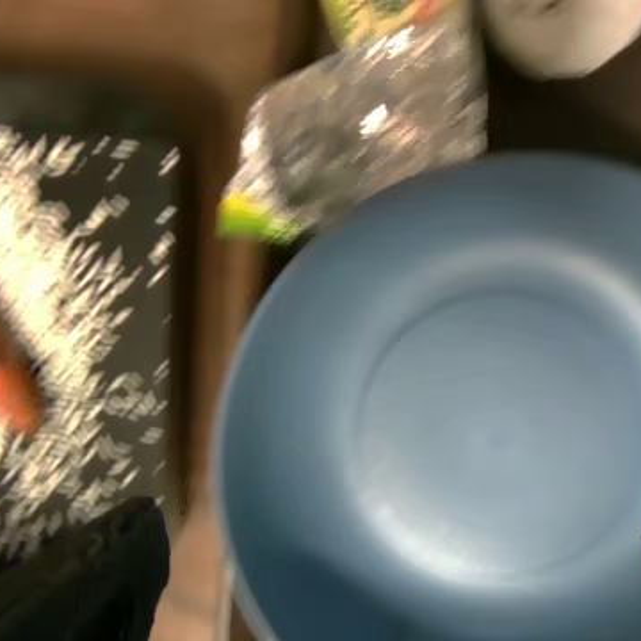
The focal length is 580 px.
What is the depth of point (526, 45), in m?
0.203
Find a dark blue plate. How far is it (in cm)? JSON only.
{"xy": [526, 362], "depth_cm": 22.9}
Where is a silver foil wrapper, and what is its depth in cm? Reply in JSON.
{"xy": [374, 116], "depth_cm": 20.9}
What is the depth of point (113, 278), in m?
0.223
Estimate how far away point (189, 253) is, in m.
0.227
